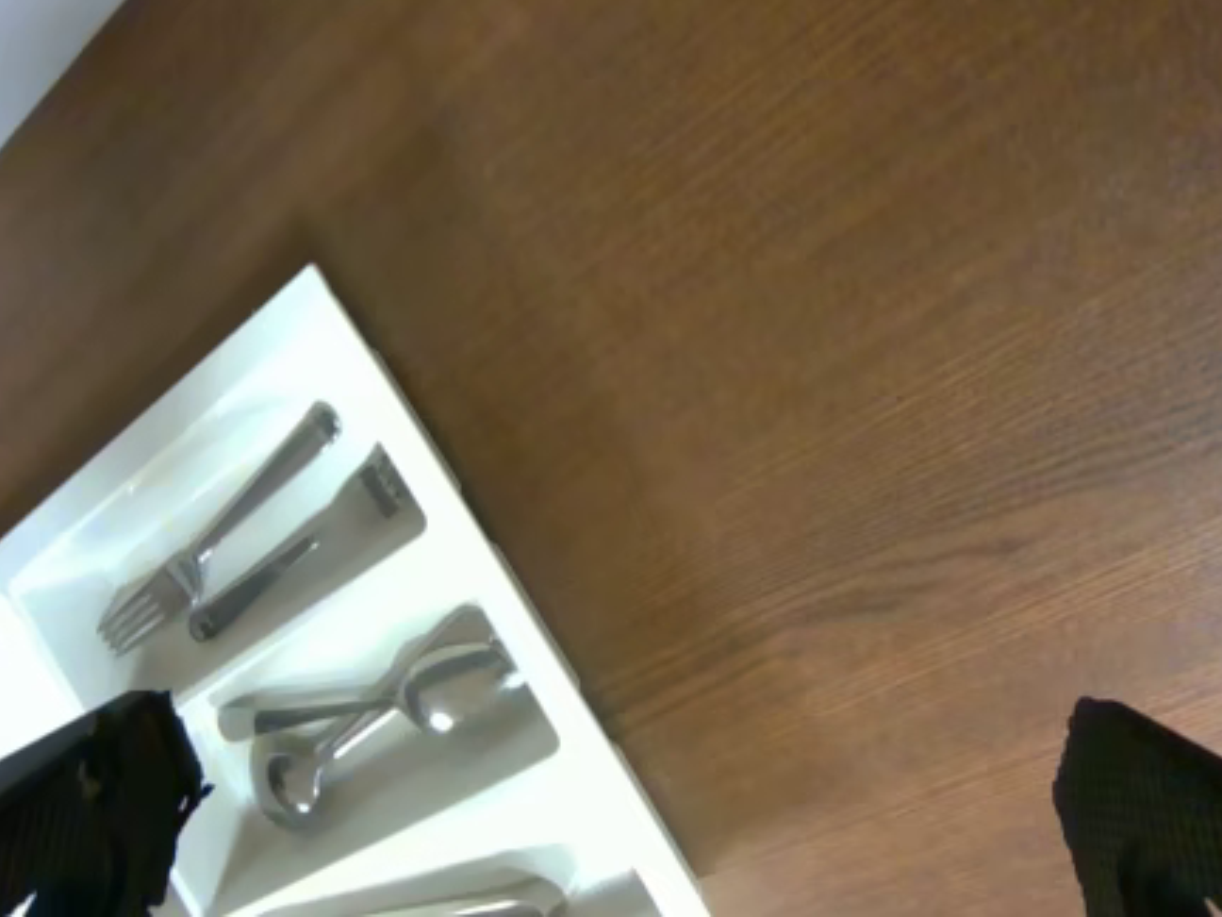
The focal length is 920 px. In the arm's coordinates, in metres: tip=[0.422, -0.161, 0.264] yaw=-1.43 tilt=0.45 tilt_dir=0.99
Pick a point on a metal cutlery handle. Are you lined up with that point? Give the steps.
Metal cutlery handle: at (315, 434)
Going straight down, the gripper lands at: (867, 408)
Error right in the picture ≈ -0.249 m
Error up in the picture ≈ -0.024 m
Picture right, in the arm's axes = (cos(yaw), sin(yaw)) = (cos(-1.43), sin(-1.43)) = (0.140, -0.990)
Picture up, in the arm's axes = (-sin(yaw), cos(yaw)) = (0.990, 0.140)
Move = error right × picture right + error up × picture up = -0.249 × (0.140, -0.990) + (-0.024) × (0.990, 0.140) = (-0.059, 0.243) m
Target = tip + move = (0.422, -0.161) + (-0.059, 0.243) = (0.363, 0.082) m
Distance to move = √((-0.059)² + 0.243²) = 0.250 m
Lined up (within 0.02 m)? 0.250 ≥ 0.02, so no
